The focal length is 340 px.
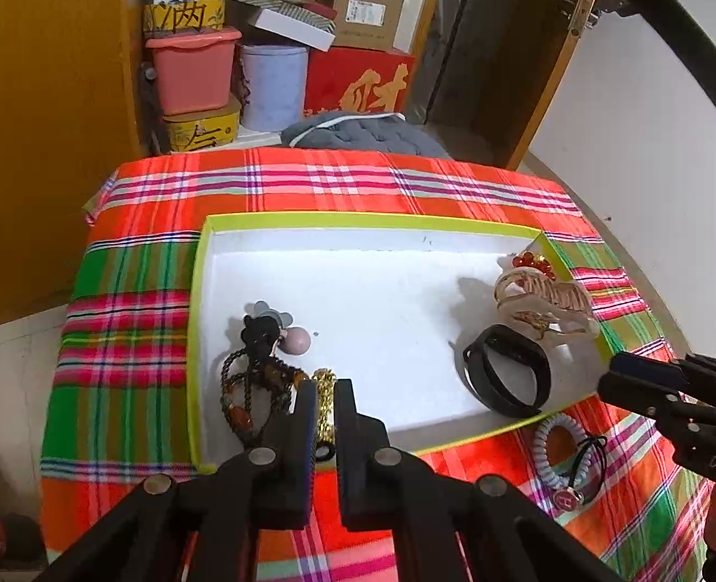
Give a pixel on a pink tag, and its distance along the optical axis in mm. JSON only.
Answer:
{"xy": [568, 499], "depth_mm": 151}

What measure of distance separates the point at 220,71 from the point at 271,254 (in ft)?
2.310

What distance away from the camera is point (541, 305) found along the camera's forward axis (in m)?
0.196

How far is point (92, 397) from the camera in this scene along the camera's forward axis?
0.137 m

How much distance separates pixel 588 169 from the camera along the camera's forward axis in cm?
146.9

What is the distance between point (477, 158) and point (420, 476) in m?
1.908

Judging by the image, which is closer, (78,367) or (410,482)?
(410,482)

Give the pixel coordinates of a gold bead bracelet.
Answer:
[323, 406]

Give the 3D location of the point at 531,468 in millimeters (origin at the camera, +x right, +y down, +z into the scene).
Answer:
(112, 109, 173)

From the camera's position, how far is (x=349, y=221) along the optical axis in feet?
0.753

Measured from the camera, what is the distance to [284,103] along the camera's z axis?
836 mm

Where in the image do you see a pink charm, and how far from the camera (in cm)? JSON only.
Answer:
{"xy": [296, 341], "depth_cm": 17.7}

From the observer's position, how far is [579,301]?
8.09 inches

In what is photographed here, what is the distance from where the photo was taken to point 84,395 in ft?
0.447

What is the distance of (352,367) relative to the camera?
190 millimetres

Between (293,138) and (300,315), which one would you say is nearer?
(300,315)

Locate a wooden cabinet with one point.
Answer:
[11, 107]

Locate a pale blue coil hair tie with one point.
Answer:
(553, 449)

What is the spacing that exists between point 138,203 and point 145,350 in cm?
14.2

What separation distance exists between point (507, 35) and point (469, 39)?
31.3cm

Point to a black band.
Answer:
(510,371)

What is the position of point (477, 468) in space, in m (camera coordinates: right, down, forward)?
(0.070, 0.100, 0.168)
